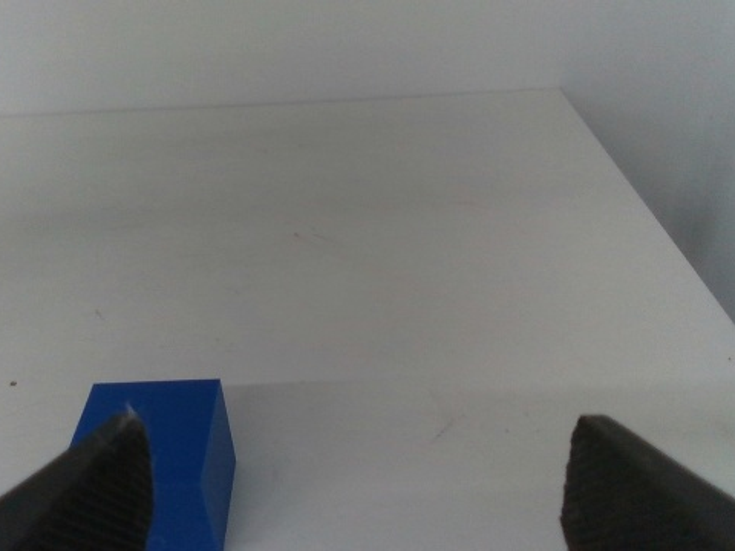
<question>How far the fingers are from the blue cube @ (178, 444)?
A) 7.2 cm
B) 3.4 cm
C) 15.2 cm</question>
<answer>C) 15.2 cm</answer>
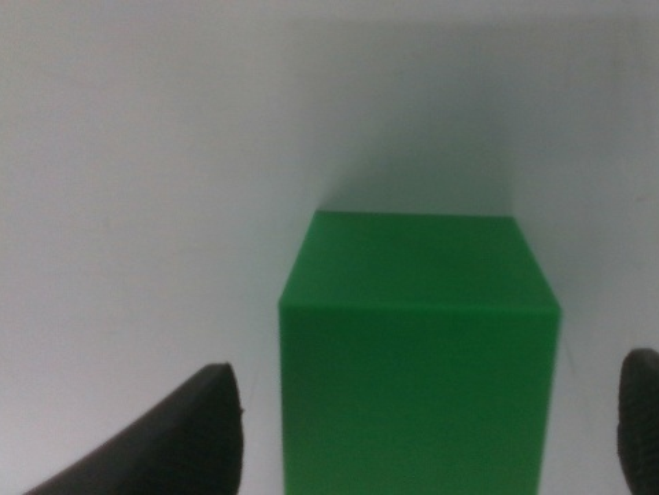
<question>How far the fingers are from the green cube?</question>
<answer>1.5 cm</answer>
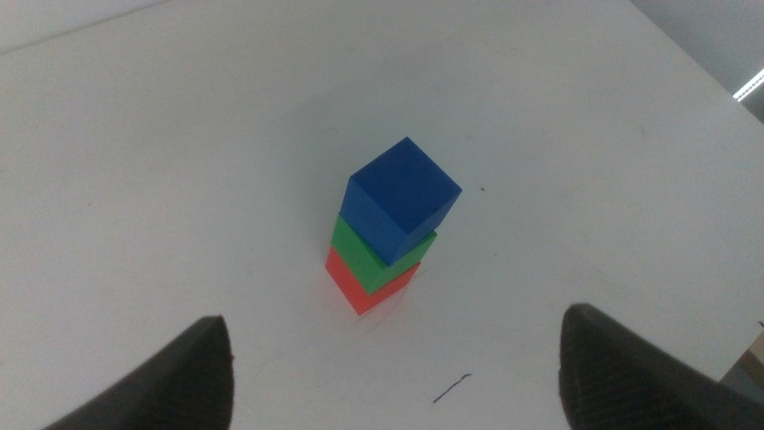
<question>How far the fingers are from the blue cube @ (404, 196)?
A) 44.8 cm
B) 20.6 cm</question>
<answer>B) 20.6 cm</answer>
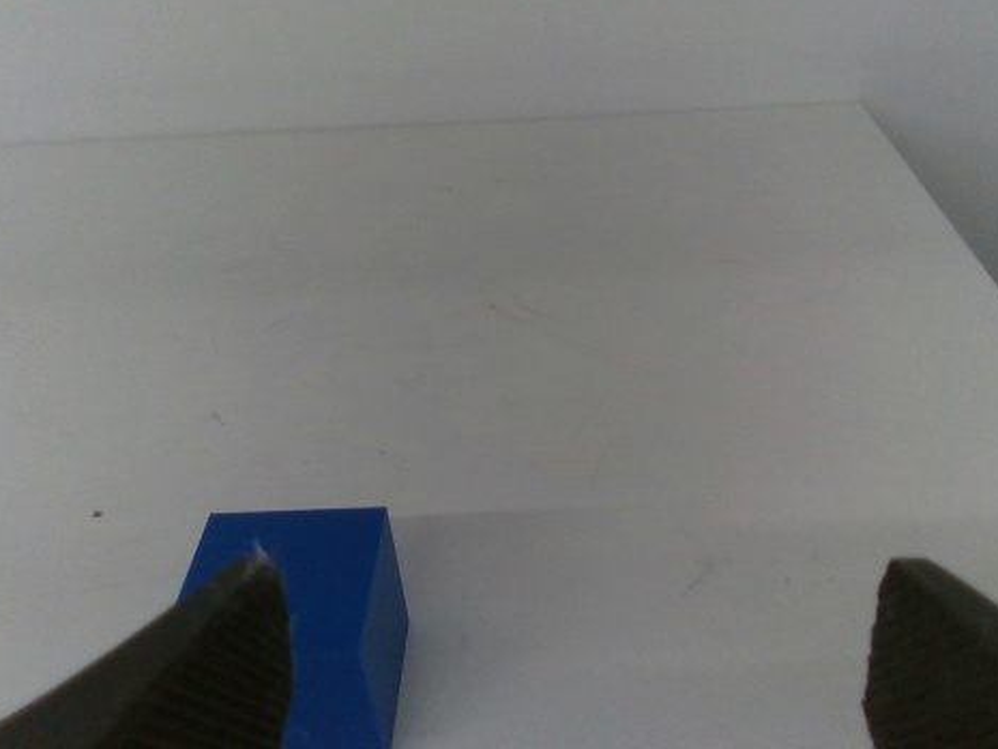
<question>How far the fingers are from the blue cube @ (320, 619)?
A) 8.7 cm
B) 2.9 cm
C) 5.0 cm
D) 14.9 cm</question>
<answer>D) 14.9 cm</answer>
